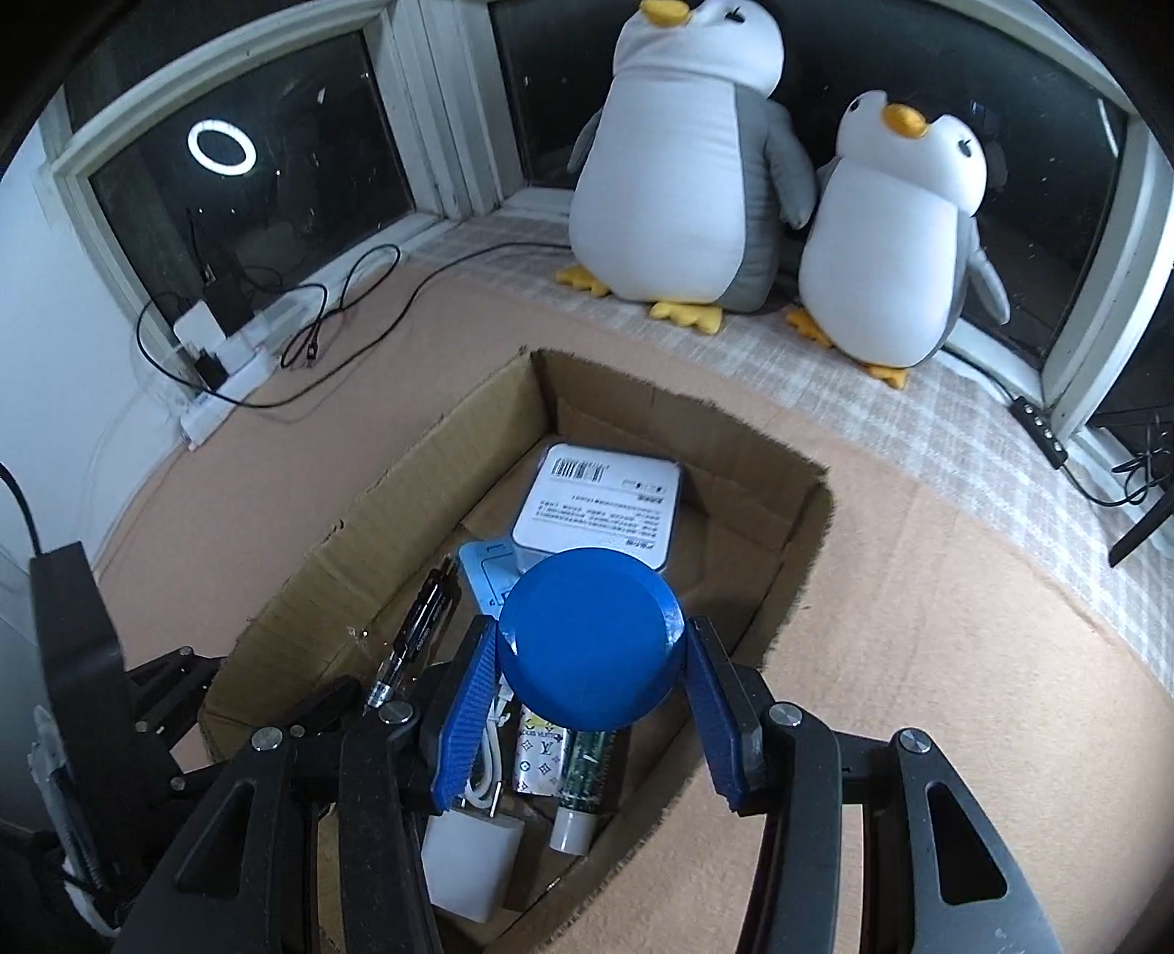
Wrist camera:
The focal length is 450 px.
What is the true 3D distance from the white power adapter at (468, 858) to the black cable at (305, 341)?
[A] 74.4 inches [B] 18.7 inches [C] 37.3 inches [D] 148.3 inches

B

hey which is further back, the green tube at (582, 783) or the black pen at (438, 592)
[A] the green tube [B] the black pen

B

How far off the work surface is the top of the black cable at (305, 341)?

0.8 inches.

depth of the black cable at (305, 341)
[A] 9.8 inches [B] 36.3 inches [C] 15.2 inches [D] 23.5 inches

C

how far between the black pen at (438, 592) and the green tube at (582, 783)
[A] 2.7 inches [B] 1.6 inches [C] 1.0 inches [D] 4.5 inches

D

